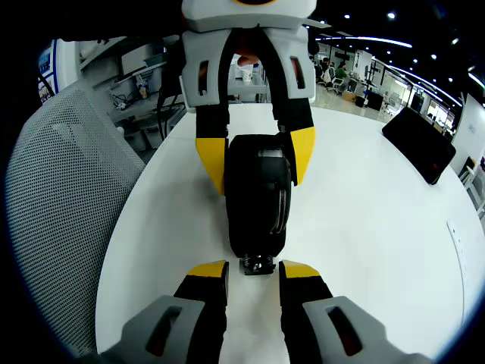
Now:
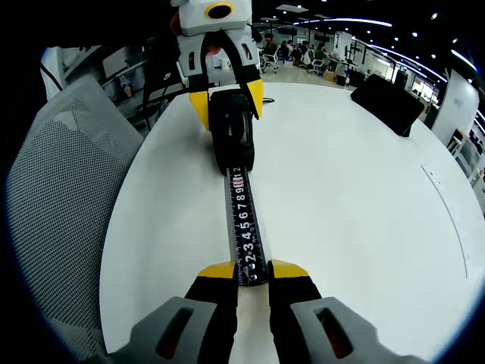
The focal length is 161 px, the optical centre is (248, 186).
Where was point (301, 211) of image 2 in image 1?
hidden
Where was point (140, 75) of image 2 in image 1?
[158, 77]
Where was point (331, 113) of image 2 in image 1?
[366, 155]
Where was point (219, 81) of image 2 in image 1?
[238, 94]
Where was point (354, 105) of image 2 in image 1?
[384, 141]
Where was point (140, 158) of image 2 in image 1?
[138, 196]
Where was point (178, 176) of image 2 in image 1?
[182, 240]
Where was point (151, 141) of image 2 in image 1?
[152, 172]
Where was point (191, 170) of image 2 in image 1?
[198, 234]
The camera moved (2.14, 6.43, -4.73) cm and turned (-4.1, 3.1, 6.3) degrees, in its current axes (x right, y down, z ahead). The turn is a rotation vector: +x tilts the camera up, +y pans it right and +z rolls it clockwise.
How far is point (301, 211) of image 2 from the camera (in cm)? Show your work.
In image 1: hidden, so can't triangulate
Depth ≈ 15.6 cm
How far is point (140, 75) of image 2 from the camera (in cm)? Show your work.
In image 1: (158, 77)
Lens distortion: too large to triangulate
Depth ≈ 81.2 cm
